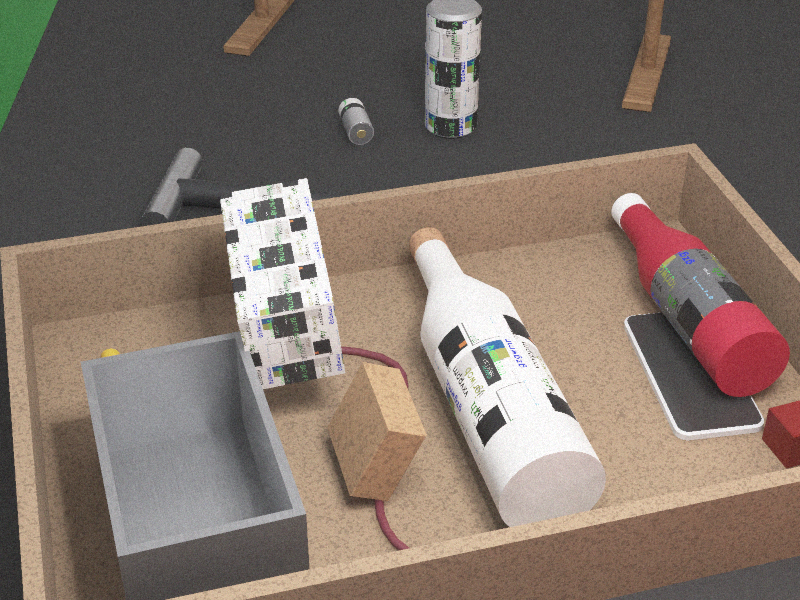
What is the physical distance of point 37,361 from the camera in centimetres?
105.6

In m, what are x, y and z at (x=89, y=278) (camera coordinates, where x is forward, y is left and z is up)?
(1.080, 0.252, 0.017)

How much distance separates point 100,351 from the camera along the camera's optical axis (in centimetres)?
106.5

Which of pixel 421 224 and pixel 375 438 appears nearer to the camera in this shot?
pixel 375 438

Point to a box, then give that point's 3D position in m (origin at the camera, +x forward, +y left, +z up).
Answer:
(281, 284), at (0.928, 0.083, 0.011)

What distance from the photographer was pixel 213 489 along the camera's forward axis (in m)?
0.941

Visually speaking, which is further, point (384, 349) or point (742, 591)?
point (384, 349)

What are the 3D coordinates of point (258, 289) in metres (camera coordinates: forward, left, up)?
(0.926, 0.098, 0.007)

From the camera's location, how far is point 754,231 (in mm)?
1076

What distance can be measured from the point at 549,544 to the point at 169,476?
0.289 metres

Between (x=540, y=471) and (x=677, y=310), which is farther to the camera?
(x=677, y=310)

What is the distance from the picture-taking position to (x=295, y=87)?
1416mm

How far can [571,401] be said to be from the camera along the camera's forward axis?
101.9 cm

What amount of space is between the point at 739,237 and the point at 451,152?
0.325 m

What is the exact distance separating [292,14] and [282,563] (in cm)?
88.1

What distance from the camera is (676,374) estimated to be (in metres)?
1.031

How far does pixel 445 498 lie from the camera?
93.8 centimetres

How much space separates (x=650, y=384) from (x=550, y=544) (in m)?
0.249
